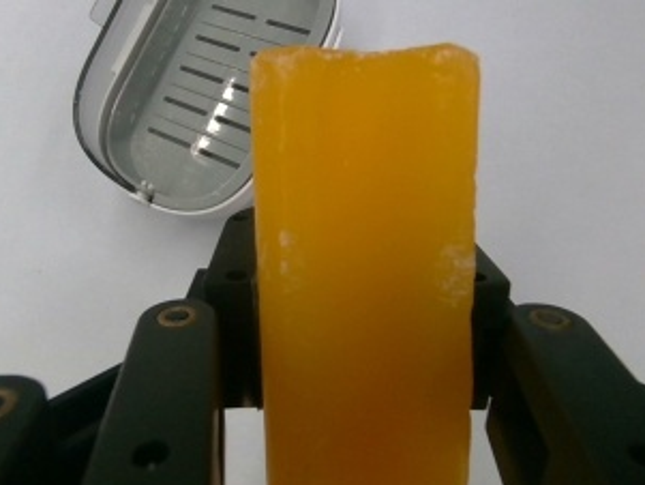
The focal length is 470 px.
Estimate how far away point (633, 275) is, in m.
0.23
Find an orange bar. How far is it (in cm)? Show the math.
Location: (365, 116)
Edges: (260, 280), (472, 280)
Apparent size = 472 - 260 = 212 px
True size: about 3.4 cm
Distance = focal length * true size / apparent size = 470 * 3.4 / 212 = 7.5 cm
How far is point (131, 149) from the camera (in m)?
0.21
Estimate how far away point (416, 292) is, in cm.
7.3
